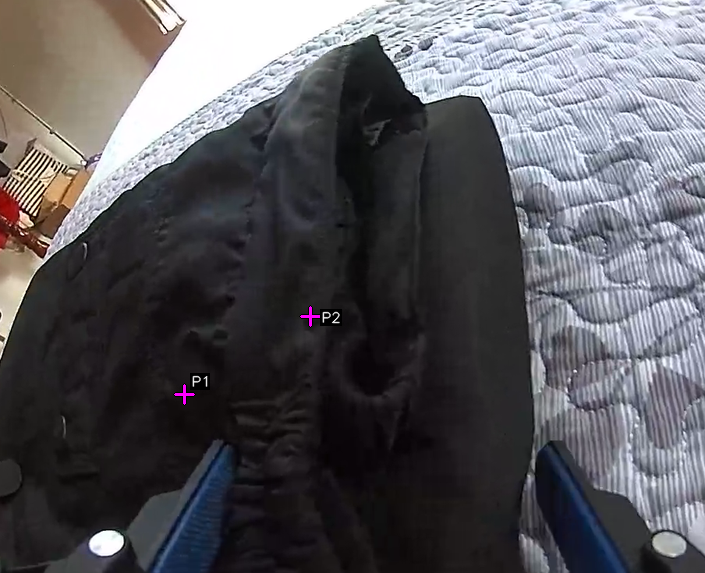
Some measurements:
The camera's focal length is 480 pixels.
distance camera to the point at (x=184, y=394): 4.7 inches
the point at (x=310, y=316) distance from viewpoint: 3.7 inches
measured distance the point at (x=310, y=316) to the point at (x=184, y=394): 1.9 inches
